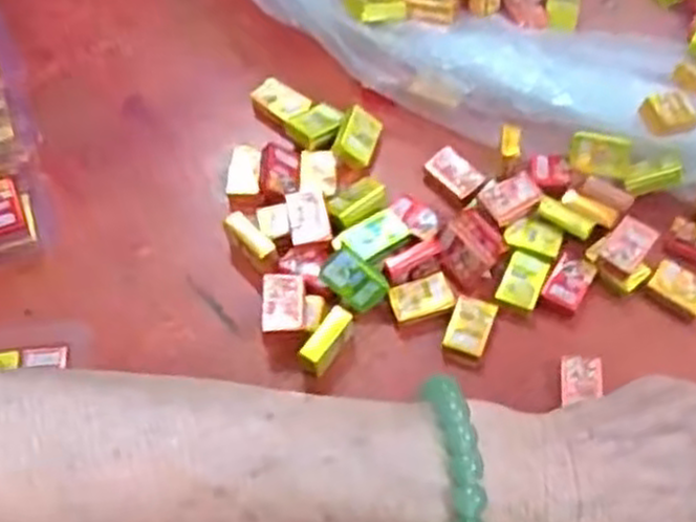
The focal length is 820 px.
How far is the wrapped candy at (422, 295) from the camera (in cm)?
34.0
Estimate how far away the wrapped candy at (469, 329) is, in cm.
33.4
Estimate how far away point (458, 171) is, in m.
0.365
